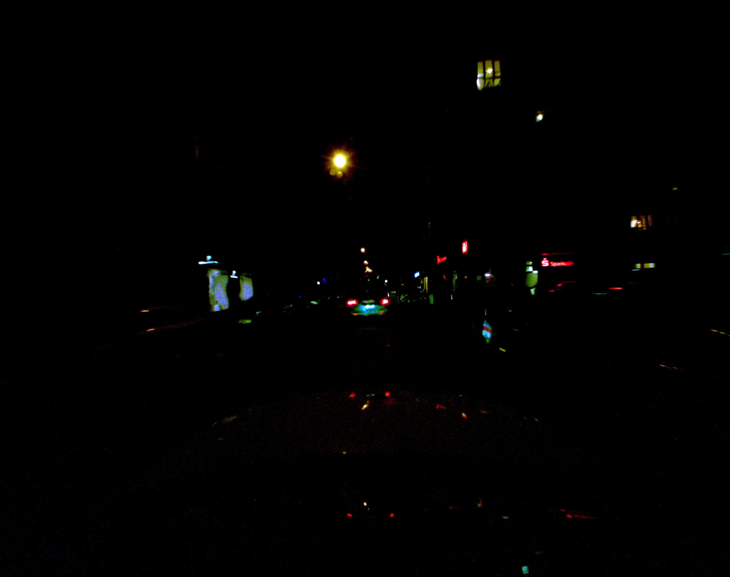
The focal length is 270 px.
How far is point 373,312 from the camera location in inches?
462

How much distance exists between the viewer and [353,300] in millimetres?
11809

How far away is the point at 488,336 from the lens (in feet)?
17.2

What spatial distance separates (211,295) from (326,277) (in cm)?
3834

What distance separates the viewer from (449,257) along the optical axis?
24.3m

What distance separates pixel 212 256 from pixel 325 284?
123ft

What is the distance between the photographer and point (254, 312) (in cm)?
1168

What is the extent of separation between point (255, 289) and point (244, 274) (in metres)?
1.35

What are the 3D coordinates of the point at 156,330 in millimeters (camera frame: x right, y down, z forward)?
(-4458, 899, 5691)

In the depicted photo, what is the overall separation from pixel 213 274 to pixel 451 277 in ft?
75.3

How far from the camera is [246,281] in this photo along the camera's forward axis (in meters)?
21.0

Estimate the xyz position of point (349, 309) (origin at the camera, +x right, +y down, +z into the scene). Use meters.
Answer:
(-0.88, 0.96, 11.80)

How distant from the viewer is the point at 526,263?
82.2 ft

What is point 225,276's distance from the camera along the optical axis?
17391mm

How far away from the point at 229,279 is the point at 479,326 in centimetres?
1670

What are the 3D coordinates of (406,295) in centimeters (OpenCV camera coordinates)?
(348, 79, 2634)

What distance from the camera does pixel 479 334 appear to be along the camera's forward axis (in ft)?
17.3
